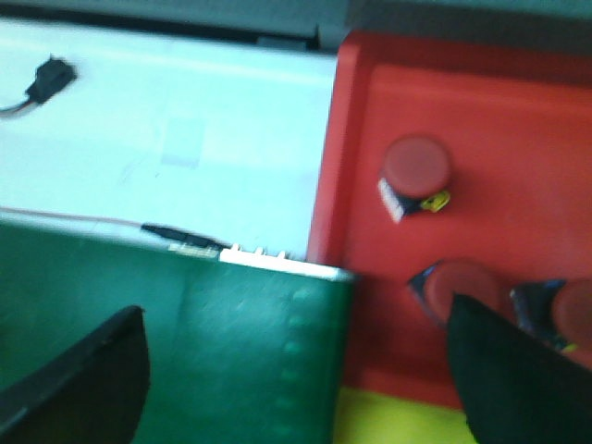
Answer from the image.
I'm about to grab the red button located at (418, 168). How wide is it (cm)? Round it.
4
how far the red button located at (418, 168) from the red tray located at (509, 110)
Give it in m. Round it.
0.12
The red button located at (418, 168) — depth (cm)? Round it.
25
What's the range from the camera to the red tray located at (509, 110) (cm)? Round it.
32
